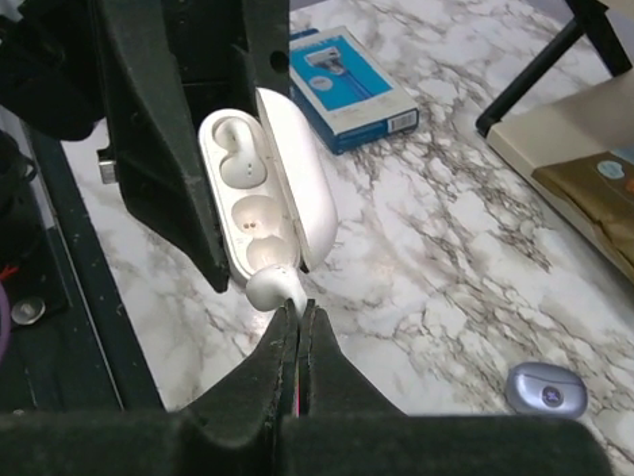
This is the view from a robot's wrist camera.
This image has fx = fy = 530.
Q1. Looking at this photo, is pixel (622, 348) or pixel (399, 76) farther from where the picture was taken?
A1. pixel (399, 76)

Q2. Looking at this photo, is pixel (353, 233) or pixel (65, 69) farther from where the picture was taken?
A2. pixel (353, 233)

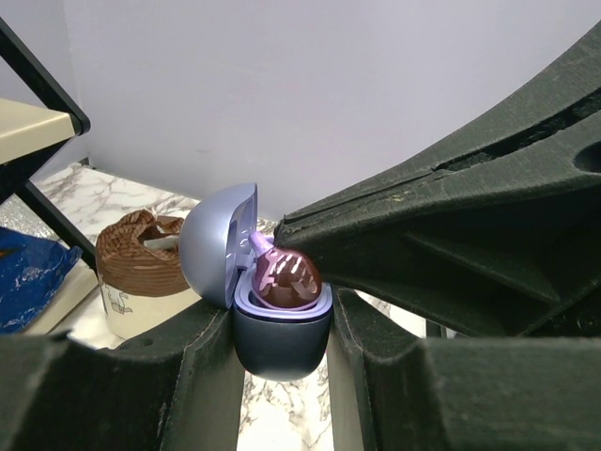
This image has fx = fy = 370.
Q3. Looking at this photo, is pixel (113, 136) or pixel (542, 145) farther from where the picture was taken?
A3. pixel (113, 136)

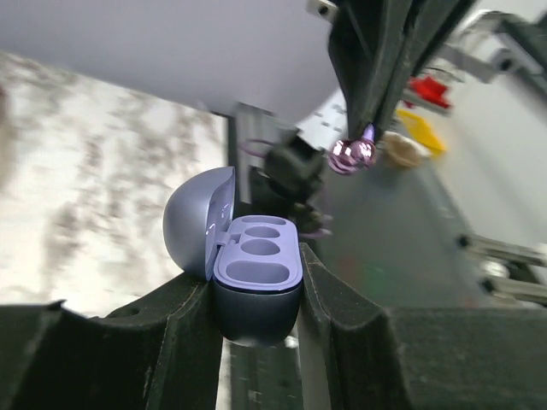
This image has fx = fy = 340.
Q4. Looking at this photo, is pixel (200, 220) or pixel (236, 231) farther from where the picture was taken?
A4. pixel (236, 231)

